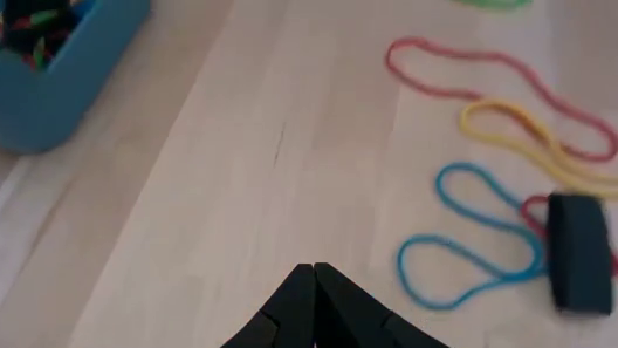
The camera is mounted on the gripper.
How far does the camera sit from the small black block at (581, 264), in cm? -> ~17.6 cm.
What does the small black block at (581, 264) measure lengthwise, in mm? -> ~56 mm.
